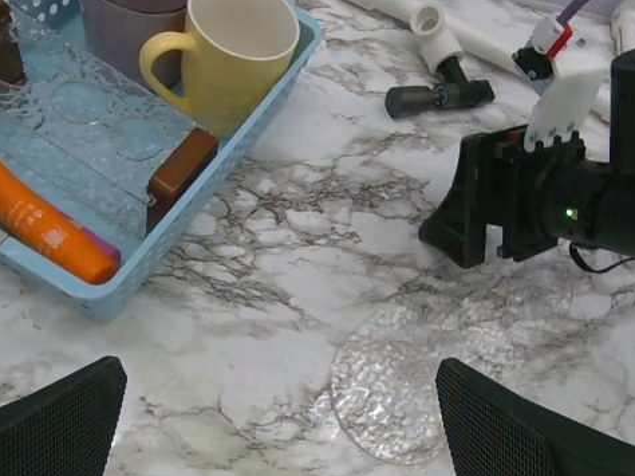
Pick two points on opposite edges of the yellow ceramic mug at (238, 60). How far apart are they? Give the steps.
Real size ≈ 7.2 cm
Edge pixels: (187, 18), (271, 87)
Apparent size = √((271 − 187)² + (87 − 18)²) = 109 px
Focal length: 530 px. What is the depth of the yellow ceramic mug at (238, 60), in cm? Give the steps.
Depth = focal length × real size / apparent size = 530 × 7.2 / 109 = 35.0 cm
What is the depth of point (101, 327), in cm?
37.0
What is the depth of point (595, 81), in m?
0.352
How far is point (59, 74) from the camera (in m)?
0.356
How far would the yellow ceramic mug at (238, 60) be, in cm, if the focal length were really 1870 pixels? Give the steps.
Depth = focal length × real size / apparent size = 1870 × 7.2 / 109 = 123.5 cm
